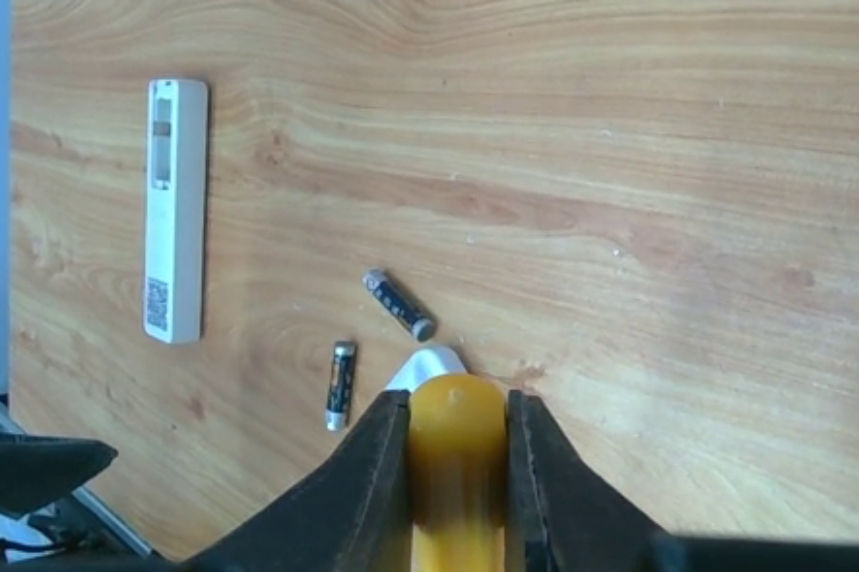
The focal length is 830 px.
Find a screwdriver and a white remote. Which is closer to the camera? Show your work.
Screwdriver: pixel (460, 425), depth ~ 12.9 cm
White remote: pixel (175, 179), depth ~ 46.3 cm
Depths: 12.9 < 46.3
Closer: screwdriver
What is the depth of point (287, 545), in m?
0.08
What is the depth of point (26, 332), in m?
0.71
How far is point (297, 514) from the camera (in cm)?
8.8
